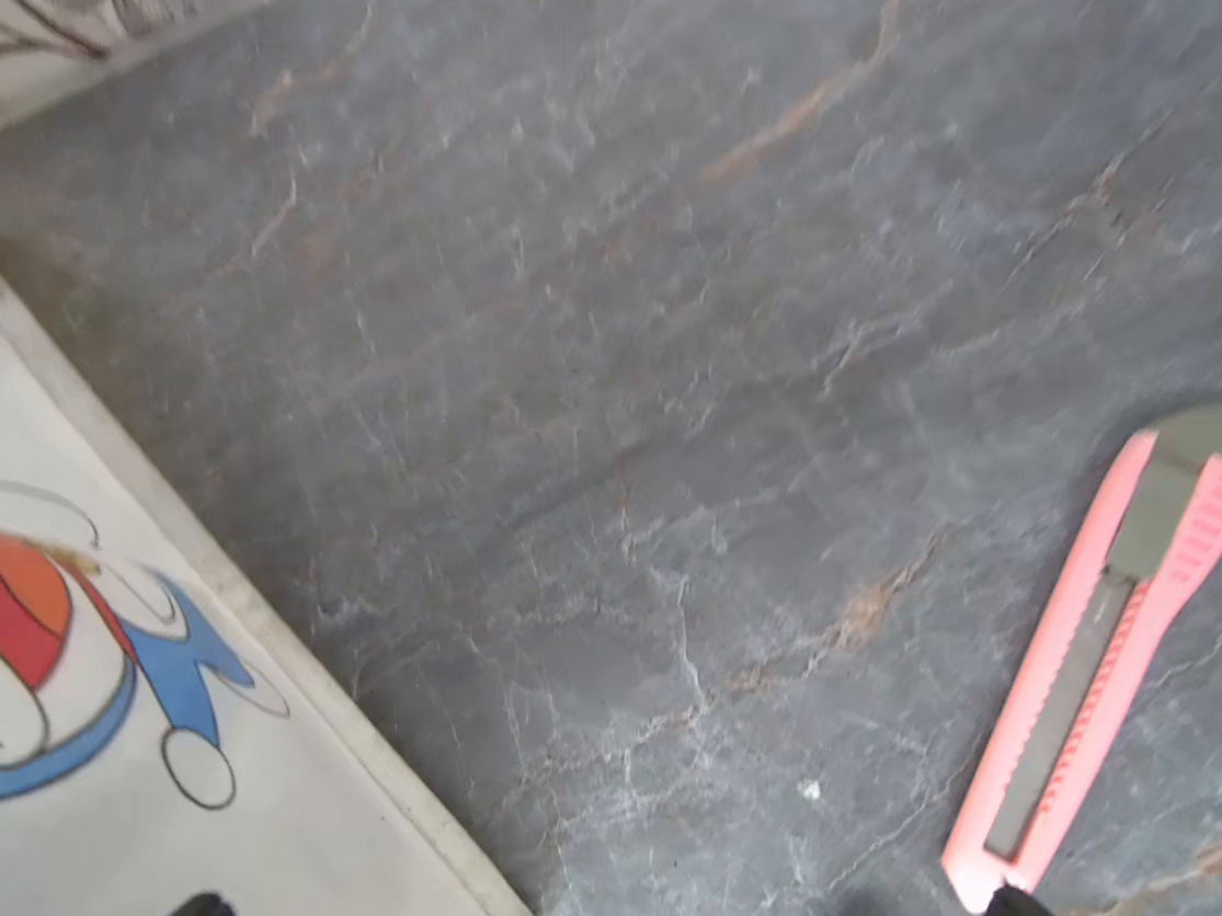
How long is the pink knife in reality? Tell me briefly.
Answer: About 16.1 cm.
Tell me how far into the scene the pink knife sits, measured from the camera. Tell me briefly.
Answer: About 21.7 cm.
